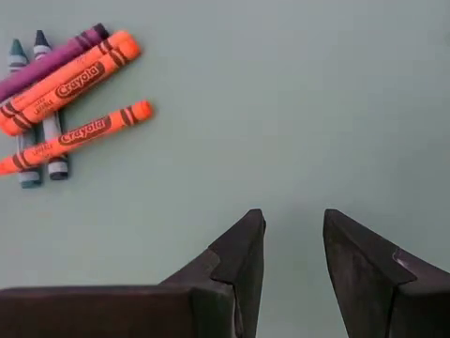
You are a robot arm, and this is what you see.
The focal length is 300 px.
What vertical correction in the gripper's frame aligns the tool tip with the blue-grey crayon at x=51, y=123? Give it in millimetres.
Move 24 mm up.
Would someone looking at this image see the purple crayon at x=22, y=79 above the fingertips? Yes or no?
Yes.
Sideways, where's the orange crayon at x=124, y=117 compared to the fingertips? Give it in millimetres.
Roughly 81 mm left.
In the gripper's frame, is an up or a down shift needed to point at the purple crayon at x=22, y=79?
The gripper should go up.
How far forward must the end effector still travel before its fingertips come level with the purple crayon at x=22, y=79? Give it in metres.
About 0.073 m.
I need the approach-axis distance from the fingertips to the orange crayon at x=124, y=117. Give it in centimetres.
5.5 cm.
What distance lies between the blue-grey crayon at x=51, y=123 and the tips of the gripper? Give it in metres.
Around 0.144 m, I'd say.
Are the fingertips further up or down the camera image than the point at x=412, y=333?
The fingertips are further up in the camera image.
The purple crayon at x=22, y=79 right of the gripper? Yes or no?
No
